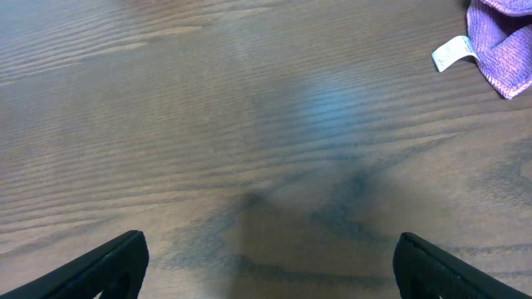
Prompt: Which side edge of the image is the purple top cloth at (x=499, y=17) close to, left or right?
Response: Right.

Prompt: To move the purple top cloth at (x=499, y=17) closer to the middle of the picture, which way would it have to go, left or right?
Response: Left.

